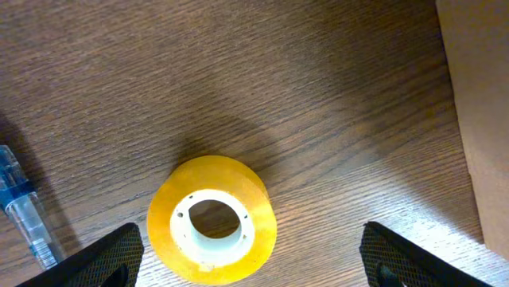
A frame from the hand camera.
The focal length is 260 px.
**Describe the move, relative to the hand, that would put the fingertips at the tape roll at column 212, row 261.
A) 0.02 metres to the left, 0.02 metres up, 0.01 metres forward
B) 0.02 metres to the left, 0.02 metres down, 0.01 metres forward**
B) 0.02 metres to the left, 0.02 metres down, 0.01 metres forward

